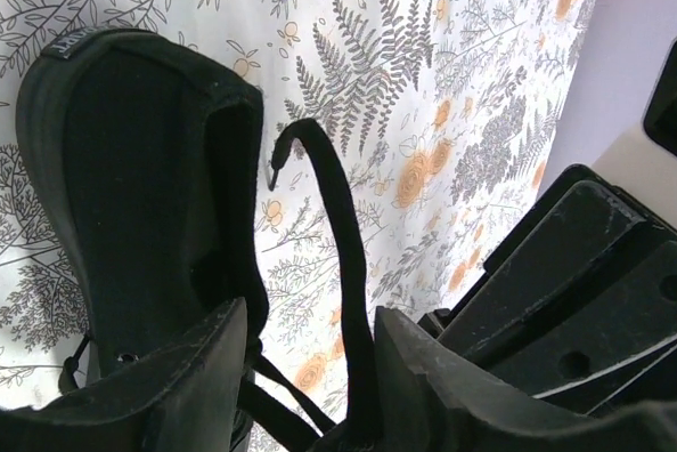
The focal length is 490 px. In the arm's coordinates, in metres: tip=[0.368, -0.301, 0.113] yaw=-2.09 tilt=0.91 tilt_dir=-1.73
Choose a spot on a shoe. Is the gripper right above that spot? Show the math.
Shoe: pixel (140, 193)
Spot straight below the gripper: (226, 268)
Gap right in the picture ≈ -0.022 m
Gap up in the picture ≈ 0.037 m
Picture right, in the arm's axes = (cos(yaw), sin(yaw)) = (cos(-2.09), sin(-2.09)) = (-0.496, -0.868)
Picture up, in the arm's axes = (-sin(yaw), cos(yaw)) = (0.868, -0.496)
Move = gap right × picture right + gap up × picture up = -0.022 × (-0.496, -0.868) + 0.037 × (0.868, -0.496) = (0.043, 0.001) m
New position = tip + move = (0.368, -0.301) + (0.043, 0.001) = (0.411, -0.300) m
Length of the move = √(0.043² + 0.001²) = 0.043 m
Lined up (within 0.02 m)? 0.043 ≥ 0.02, so no
